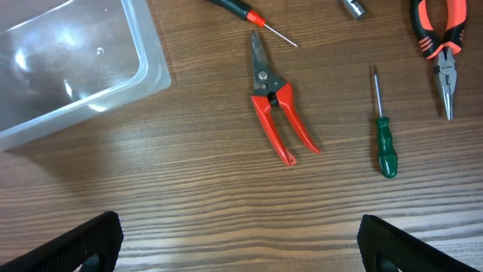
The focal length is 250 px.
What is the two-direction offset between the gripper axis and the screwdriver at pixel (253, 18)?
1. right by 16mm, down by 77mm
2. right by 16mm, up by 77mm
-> 2
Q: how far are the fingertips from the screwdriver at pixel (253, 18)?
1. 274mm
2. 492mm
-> 1
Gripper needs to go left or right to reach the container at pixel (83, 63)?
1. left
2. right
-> 1
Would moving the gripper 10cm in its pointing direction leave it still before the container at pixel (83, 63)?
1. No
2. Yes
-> 2
